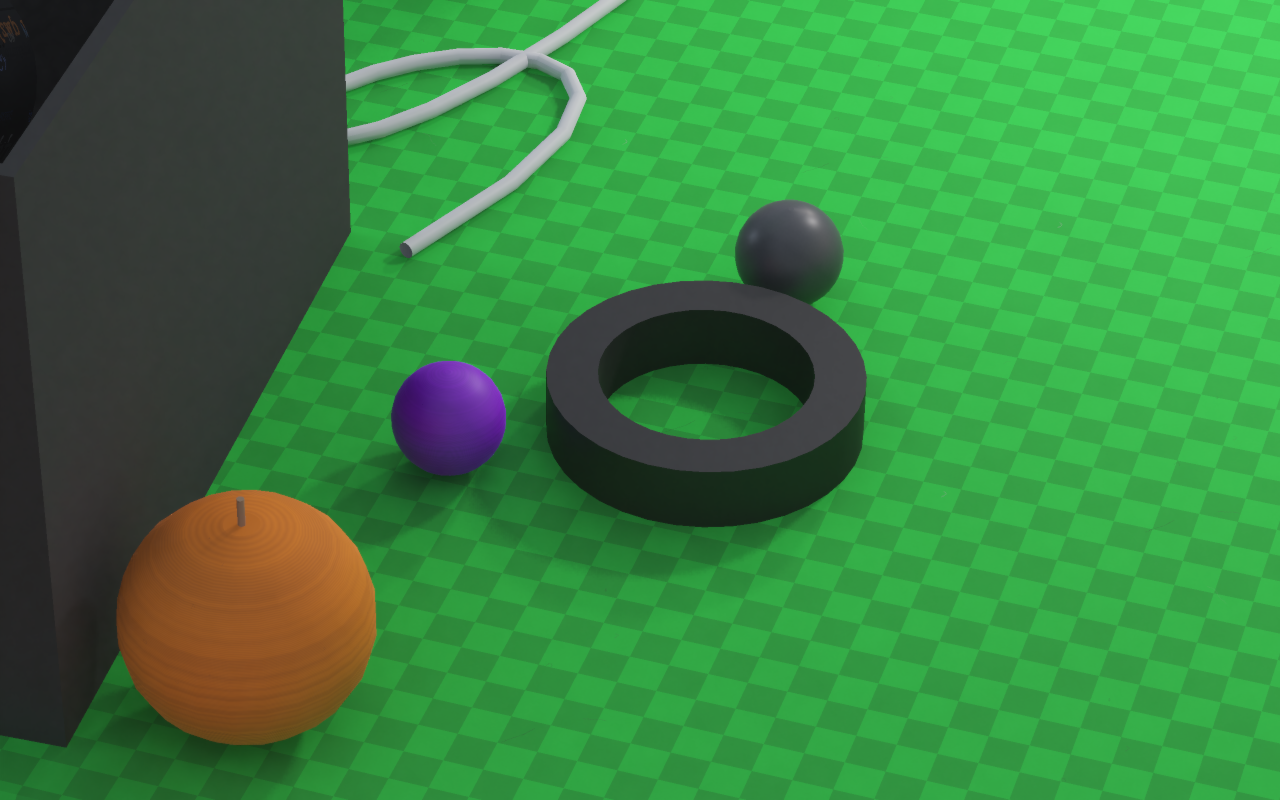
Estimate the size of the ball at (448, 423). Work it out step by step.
True span ≈ 3.9 cm
Endpoints: (448, 361), (448, 475)
Span in pixels = 475 − 361 = 114 px
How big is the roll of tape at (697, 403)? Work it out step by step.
True span ≈ 11.0 cm
Endpoints: (546, 403), (864, 403)
Span in pixels = 864 − 546 = 318 px
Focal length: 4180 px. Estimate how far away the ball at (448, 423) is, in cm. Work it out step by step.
Depth = focal length × true span / span in pixels = 4180 × 3.9 / 114 = 143.0 cm
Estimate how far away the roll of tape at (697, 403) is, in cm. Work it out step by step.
Depth = focal length × true span / span in pixels = 4180 × 11.0 / 318 = 144.6 cm
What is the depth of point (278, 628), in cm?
129.4
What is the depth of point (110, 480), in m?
1.338
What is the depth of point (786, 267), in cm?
151.0
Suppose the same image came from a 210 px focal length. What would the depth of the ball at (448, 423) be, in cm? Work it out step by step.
Depth = focal length × true span / span in pixels = 210 × 3.9 / 114 = 7.2 cm
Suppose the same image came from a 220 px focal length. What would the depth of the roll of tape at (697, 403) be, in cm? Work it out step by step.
Depth = focal length × true span / span in pixels = 220 × 11.0 / 318 = 7.6 cm
